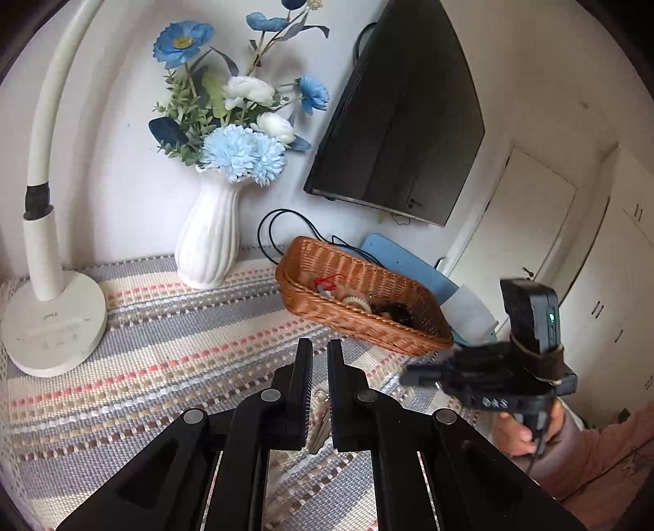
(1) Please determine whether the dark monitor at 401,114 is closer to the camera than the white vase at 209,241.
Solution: Nope
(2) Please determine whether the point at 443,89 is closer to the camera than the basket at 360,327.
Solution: Nope
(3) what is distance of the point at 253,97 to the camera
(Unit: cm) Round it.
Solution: 21 centimeters
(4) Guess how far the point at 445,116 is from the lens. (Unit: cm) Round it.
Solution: 53 centimeters
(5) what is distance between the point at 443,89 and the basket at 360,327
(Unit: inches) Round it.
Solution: 24 inches
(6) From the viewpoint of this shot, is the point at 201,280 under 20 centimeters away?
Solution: Nope
